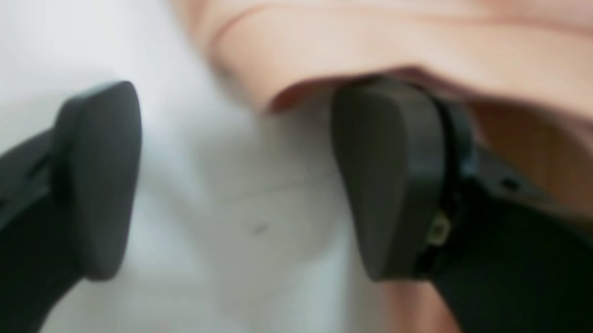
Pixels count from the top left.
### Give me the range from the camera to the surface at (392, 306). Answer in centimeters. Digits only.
11.7

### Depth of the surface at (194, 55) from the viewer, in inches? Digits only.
4.7

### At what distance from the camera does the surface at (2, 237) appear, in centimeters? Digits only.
6.5

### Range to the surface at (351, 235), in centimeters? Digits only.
12.0

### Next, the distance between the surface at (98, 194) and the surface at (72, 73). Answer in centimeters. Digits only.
4.7

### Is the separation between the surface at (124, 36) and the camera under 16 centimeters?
yes

